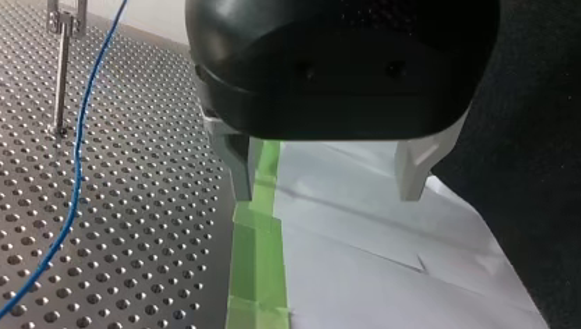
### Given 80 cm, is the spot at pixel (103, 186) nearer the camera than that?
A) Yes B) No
A

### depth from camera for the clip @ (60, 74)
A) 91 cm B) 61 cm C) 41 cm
C

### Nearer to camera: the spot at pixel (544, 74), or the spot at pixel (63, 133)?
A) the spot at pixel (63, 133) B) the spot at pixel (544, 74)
A

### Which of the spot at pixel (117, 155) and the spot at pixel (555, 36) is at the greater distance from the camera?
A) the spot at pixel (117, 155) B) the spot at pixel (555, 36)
B

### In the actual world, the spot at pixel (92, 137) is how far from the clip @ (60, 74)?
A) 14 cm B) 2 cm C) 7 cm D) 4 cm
C

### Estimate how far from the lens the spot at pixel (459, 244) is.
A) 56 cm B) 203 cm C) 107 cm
A

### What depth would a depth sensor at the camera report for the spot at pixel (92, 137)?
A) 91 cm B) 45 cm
B

